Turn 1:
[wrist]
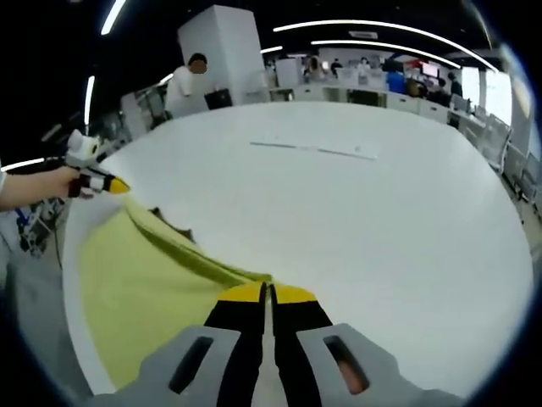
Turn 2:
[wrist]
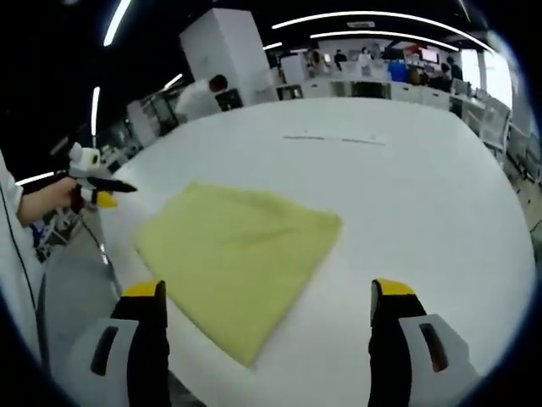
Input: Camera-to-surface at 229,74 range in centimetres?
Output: ~231.9 centimeters.
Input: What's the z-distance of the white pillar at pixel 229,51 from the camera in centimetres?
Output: ~202.3 centimeters.
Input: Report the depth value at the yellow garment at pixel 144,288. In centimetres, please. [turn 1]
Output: ~14.2 centimeters.
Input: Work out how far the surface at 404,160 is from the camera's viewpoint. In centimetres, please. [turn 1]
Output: ~27.0 centimeters.
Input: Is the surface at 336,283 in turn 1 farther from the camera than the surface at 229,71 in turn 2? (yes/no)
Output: No.
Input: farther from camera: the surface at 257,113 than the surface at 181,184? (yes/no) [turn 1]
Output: Yes.
